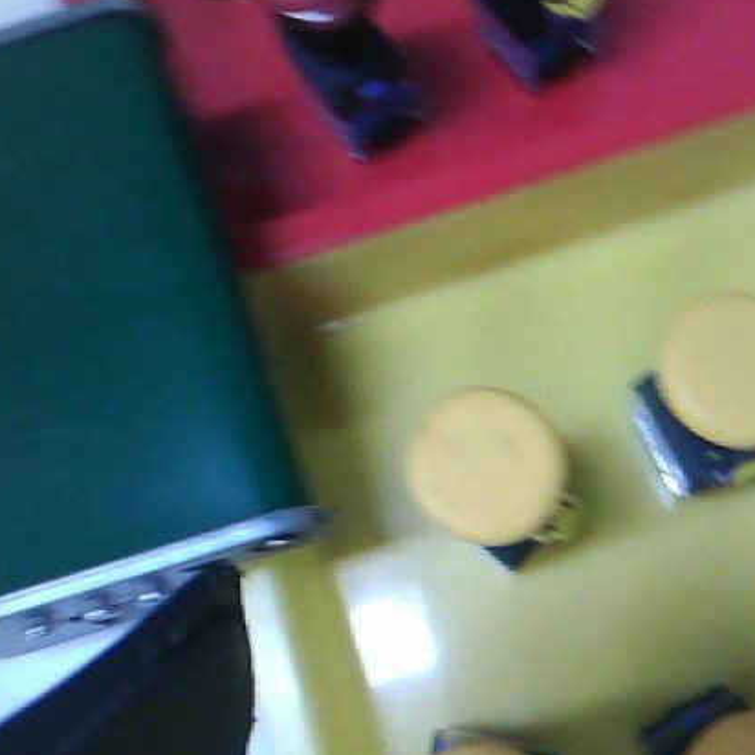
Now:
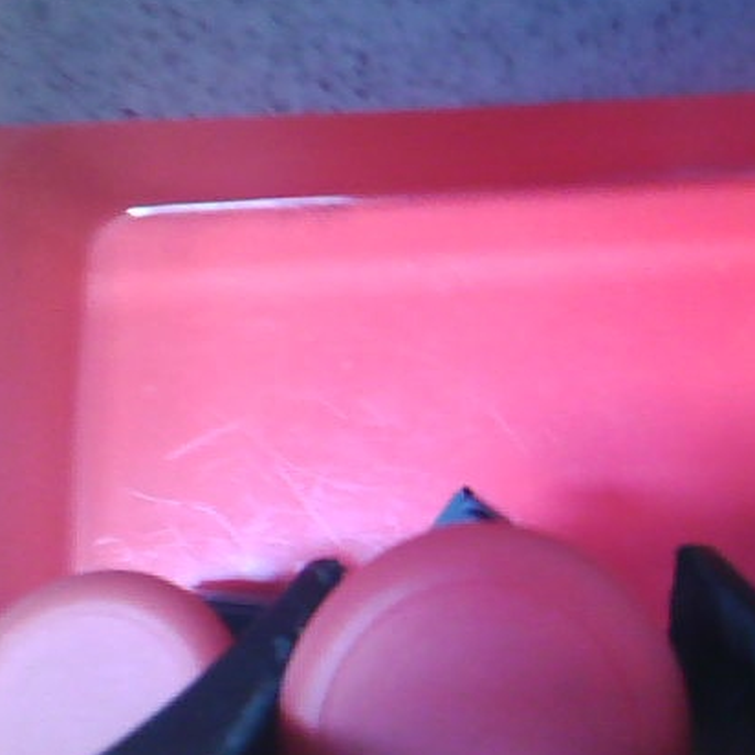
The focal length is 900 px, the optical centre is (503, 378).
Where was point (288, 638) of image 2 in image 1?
on the gripper
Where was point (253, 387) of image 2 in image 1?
out of view
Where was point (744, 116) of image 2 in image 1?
out of view
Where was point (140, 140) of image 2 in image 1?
out of view
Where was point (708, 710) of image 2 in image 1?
on the gripper
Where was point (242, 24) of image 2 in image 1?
out of view
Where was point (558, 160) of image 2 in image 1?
out of view
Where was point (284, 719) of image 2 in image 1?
on the gripper
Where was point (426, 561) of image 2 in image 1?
moved
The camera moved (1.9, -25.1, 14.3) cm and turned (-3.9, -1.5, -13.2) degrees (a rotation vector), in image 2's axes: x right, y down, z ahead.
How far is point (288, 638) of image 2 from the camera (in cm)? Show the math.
In image 1: it moves with the camera, so can't triangulate
Depth by eye ≈ 8.8 cm
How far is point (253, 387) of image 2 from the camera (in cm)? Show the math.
In image 1: out of view, so can't triangulate
Depth by eye ≈ 20.9 cm
